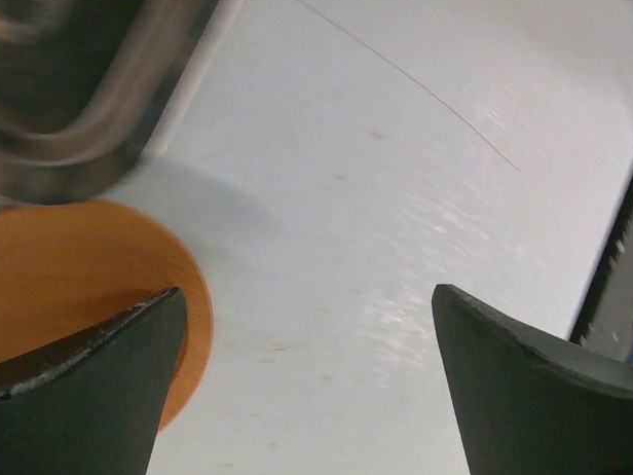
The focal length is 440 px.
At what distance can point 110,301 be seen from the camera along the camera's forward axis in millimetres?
144

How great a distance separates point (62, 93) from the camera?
0.13 metres

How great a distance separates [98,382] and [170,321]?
44 millimetres

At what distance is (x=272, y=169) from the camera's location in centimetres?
17.0

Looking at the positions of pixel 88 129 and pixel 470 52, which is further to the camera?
pixel 470 52

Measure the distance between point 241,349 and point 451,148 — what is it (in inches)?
5.22

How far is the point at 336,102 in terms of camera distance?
179 millimetres

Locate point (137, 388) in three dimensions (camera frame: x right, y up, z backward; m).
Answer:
(-0.045, -0.038, -0.109)

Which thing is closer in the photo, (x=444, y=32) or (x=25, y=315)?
(x=25, y=315)

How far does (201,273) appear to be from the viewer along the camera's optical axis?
16.2 cm

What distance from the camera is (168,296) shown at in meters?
0.13

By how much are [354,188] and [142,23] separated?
0.10 metres

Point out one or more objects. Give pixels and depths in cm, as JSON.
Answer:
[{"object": "smooth orange coaster", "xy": [26, 292], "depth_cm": 13.2}]

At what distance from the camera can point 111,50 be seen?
0.456 ft

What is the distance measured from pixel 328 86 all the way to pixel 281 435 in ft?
0.48

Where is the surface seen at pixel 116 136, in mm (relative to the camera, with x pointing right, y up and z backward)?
(-62, 31, -135)

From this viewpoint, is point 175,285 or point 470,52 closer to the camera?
point 175,285

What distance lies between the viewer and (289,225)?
176 mm
